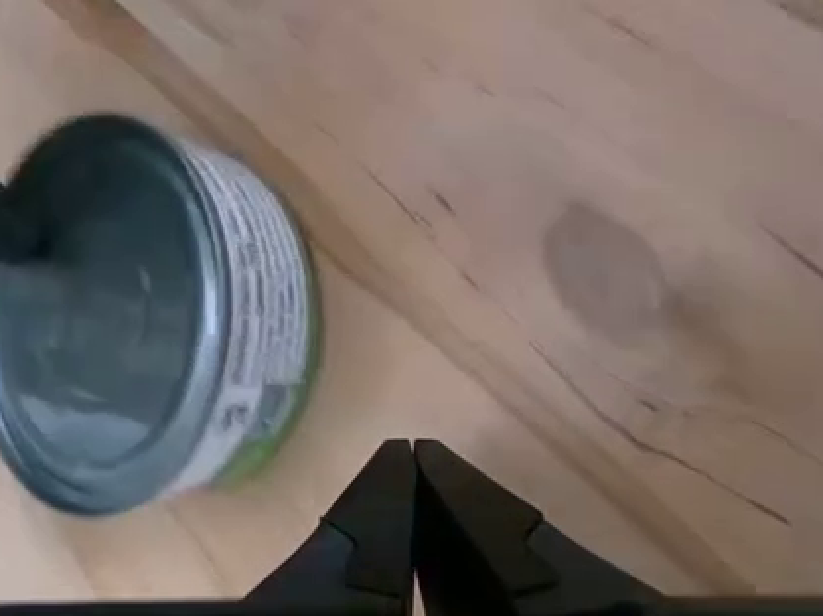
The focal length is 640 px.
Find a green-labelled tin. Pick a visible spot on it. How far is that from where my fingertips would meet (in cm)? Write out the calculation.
Where the fingertips would meet: at (419, 468), depth ≈ 10.9 cm
Green-labelled tin: at (145, 342), depth ≈ 12.6 cm
Forward = object depth - fingertip depth = 12.6 - 10.9 = 1.7 cm
Right of the fingertips ≈ -5.2 cm
Down from the fingertips ≈ -2.2 cm
Distance = √(forward² + right² + down²) = √(1.7² + (-5.2)² + (-2.2)²) = 5.9 cm
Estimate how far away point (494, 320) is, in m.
0.123
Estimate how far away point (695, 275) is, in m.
0.105
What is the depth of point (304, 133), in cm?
14.7
